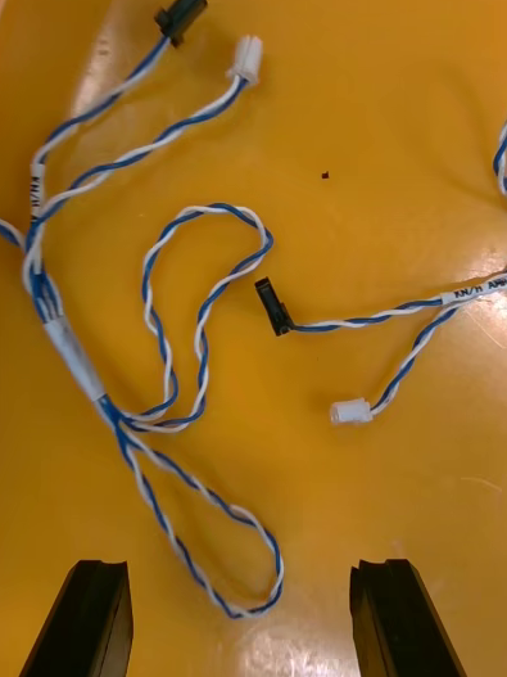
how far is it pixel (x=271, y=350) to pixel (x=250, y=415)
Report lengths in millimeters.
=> About 17 mm.
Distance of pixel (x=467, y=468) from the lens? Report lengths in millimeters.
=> That's 130 mm.
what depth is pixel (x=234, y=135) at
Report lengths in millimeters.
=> The depth is 109 mm.
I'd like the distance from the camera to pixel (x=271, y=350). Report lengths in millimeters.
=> Maybe 120 mm.
